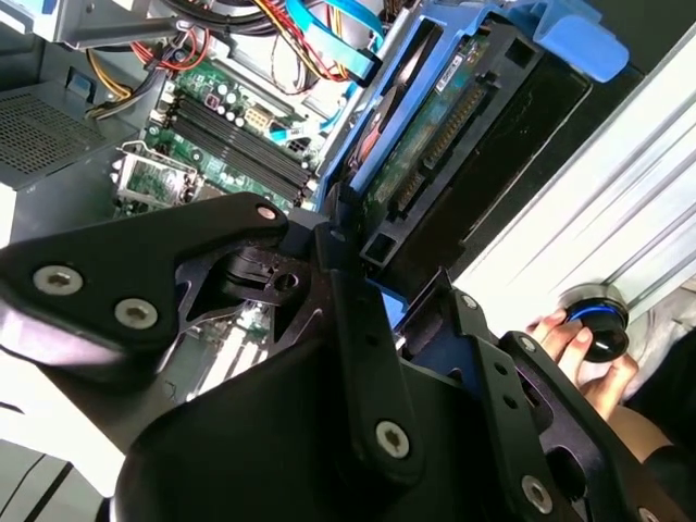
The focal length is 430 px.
- camera range gap pixel 513,38 over pixel 96,399: 0.040 m
- pixel 629,277 observed depth: 0.422 m
- viewer distance to pixel 508,37: 0.105 m
- distance camera to pixel 511,405: 0.088 m
- pixel 156,100/pixel 233,325 farther from lens: pixel 233,325
- range pixel 629,277 to pixel 508,37: 0.404 m
